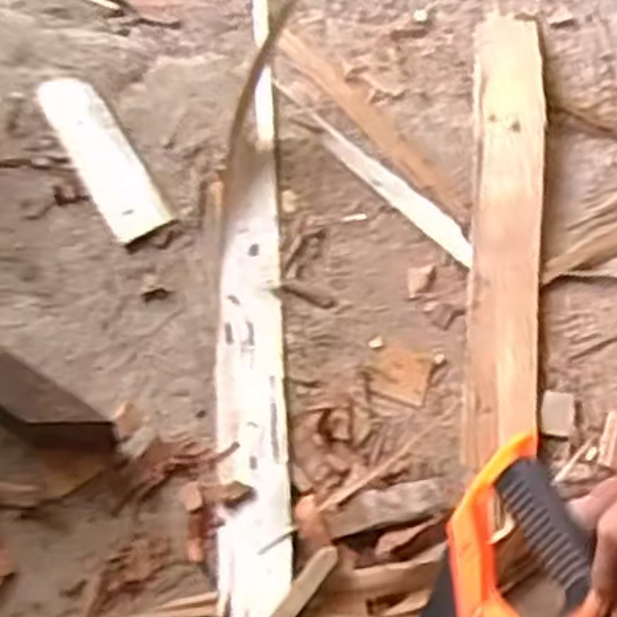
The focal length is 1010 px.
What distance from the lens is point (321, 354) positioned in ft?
3.174

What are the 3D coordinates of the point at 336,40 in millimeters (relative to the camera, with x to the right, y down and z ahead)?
(28, -286, 1118)

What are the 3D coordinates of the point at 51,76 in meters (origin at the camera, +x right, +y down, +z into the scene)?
(-0.268, -0.239, 1.061)

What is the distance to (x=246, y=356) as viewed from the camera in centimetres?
96.0

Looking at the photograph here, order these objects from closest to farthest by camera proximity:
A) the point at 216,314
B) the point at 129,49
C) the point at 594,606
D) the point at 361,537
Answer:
1. the point at 594,606
2. the point at 361,537
3. the point at 216,314
4. the point at 129,49

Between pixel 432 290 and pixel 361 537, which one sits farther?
pixel 432 290

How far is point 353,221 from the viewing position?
1016mm

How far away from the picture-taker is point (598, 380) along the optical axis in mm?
964

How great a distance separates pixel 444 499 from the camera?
897 mm

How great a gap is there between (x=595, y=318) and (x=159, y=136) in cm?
47.1

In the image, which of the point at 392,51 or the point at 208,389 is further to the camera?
the point at 392,51

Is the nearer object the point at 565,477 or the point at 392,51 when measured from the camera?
the point at 565,477

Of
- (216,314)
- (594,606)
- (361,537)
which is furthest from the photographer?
(216,314)

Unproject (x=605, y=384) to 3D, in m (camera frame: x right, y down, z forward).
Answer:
(0.279, 0.073, 0.961)

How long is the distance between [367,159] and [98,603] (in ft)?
1.657

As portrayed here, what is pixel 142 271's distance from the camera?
39.16 inches

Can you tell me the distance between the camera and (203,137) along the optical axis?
3.413ft

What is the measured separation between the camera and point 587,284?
3.287 ft

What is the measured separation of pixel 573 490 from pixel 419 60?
491 millimetres

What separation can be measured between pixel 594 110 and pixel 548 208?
147 millimetres

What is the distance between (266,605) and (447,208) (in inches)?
16.73

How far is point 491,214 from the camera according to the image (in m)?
1.019

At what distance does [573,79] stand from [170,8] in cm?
44.1
